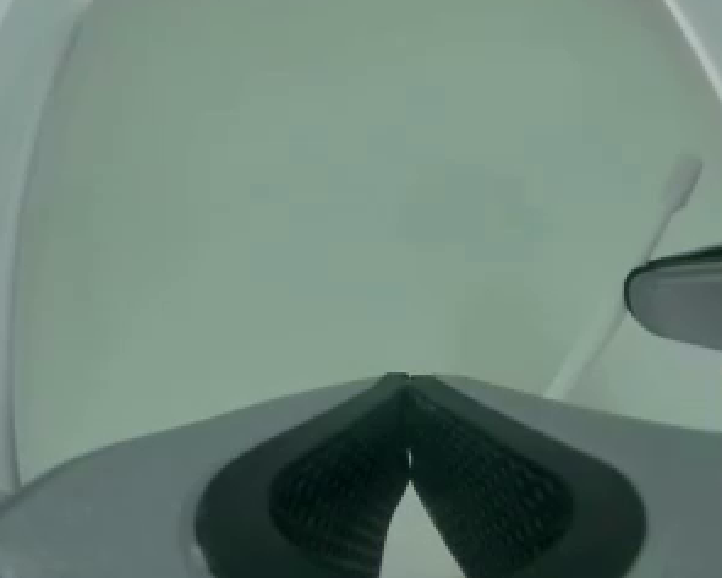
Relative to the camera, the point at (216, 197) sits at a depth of 54cm.
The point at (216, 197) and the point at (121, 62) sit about 38cm from each other.
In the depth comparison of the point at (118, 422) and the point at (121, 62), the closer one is the point at (118, 422).
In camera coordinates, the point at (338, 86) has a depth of 57cm.
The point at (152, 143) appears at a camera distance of 55cm.
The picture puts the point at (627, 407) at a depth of 50cm.
